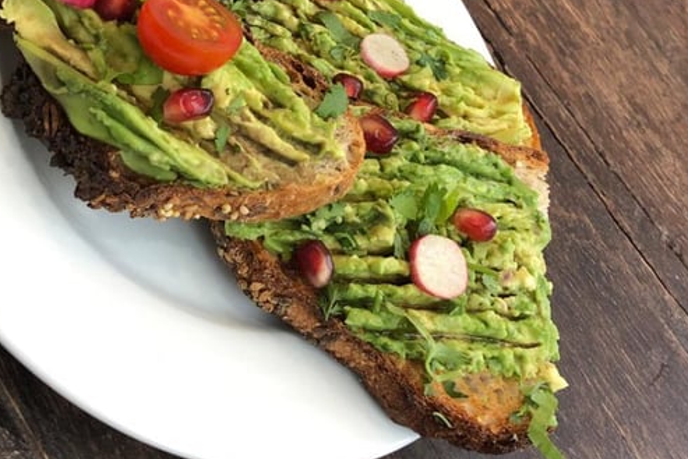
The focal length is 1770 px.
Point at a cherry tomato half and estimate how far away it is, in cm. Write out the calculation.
Position in the image: (187, 29)
Endpoints: (140, 9), (236, 50)
Span in pixels = sqrt((236 - 140)^2 + (50 - 9)^2) = 104 px
True span: about 3.3 cm
Distance from the camera = focal length * true span / span in pixels = 1770 * 3.3 / 104 = 56.2 cm
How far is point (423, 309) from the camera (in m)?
0.592
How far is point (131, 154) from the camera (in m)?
0.550
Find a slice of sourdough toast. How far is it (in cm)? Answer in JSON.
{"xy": [131, 94], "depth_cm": 56.3}
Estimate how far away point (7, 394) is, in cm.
55.6
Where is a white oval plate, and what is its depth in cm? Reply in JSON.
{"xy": [76, 256], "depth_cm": 56.0}
